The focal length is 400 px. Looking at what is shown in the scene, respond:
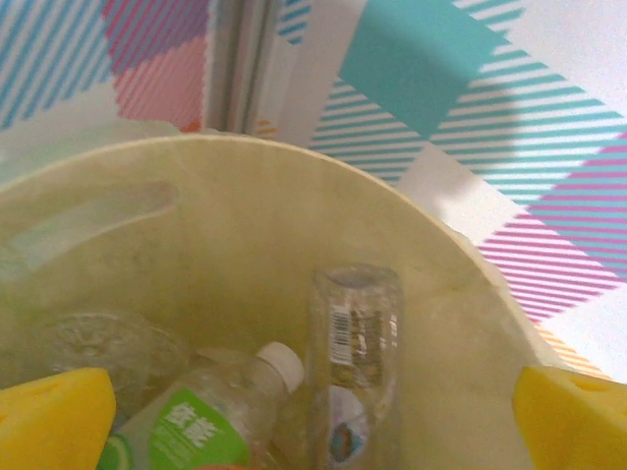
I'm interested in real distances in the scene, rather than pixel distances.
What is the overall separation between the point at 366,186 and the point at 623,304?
0.780ft

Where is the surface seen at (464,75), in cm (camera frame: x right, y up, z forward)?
(9.8, 10.3, 25.9)

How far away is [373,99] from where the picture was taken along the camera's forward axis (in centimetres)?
30.8

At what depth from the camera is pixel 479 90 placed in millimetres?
259

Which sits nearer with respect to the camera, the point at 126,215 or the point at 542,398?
the point at 542,398

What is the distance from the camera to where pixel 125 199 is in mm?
192

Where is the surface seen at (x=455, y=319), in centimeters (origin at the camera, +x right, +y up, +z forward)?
(7.3, -4.4, 20.5)

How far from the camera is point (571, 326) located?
0.337 m

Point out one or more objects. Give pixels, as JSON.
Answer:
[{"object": "green-labelled bottle", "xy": [188, 428]}, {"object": "clear bottle", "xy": [354, 357]}]

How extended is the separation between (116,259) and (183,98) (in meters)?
0.166

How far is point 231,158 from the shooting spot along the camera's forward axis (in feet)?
0.644

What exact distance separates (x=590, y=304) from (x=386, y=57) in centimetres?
24.8

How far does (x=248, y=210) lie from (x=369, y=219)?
2.73 inches

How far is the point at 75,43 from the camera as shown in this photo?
21.5 cm

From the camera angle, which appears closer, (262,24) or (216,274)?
(216,274)

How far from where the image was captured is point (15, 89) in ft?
0.666

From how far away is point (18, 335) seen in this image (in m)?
0.188

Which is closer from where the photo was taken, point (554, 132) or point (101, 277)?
point (101, 277)
